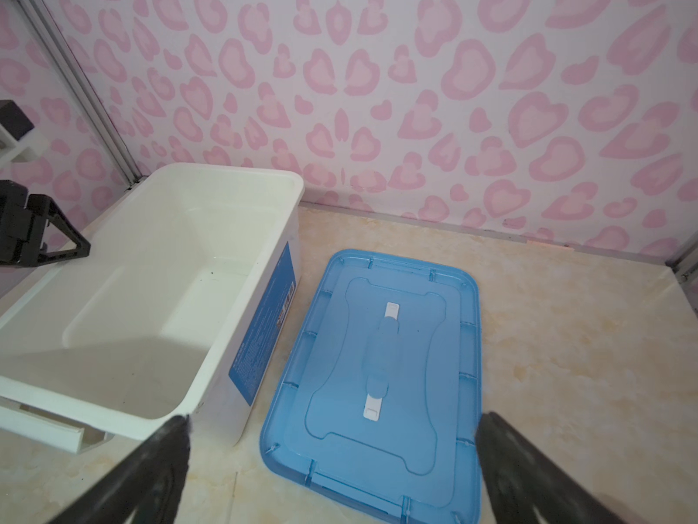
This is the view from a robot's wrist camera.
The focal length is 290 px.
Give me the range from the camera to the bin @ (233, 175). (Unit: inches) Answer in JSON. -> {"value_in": 16.6}
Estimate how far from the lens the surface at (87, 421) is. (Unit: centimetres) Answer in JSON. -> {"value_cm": 20.6}
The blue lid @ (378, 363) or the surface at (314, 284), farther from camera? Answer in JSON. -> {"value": "surface at (314, 284)"}
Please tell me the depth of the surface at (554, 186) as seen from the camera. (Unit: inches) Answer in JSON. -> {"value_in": 20.1}
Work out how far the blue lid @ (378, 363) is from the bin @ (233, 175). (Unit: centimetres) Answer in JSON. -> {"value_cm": 32.6}
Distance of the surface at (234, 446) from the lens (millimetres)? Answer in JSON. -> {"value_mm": 347}
